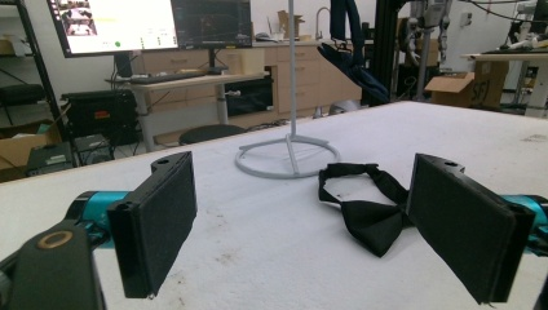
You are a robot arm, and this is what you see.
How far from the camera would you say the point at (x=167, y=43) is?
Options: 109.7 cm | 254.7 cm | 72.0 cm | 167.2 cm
167.2 cm

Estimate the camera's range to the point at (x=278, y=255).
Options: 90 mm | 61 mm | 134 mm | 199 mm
199 mm

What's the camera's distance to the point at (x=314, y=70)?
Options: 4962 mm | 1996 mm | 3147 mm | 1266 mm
3147 mm

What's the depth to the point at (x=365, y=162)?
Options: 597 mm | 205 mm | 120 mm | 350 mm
350 mm

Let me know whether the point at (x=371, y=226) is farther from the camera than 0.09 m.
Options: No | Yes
Yes

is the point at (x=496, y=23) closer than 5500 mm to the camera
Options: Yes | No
Yes

